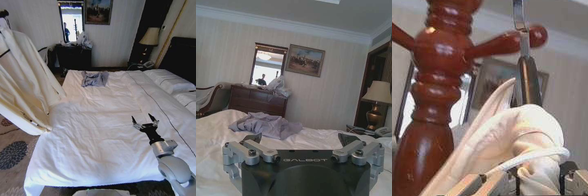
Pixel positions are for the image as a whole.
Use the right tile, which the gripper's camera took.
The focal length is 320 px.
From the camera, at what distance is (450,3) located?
1.382 ft

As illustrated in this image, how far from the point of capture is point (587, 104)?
3827 millimetres

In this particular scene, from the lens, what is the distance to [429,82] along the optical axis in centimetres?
42.7

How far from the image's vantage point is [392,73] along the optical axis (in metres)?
3.33

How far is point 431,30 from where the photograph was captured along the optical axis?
1.402 ft

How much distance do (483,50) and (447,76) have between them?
61 mm

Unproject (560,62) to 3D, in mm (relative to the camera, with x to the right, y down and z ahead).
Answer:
(853, -421, 3769)

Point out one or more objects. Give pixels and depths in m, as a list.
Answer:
- reddish wooden post (446,43): 0.418 m

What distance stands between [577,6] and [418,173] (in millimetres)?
2818

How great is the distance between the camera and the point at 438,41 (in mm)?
417

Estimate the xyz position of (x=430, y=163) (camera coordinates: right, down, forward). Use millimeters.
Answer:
(-76, 85, 419)

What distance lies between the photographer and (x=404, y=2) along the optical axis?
11.079 feet

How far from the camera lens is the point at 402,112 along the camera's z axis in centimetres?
328.7
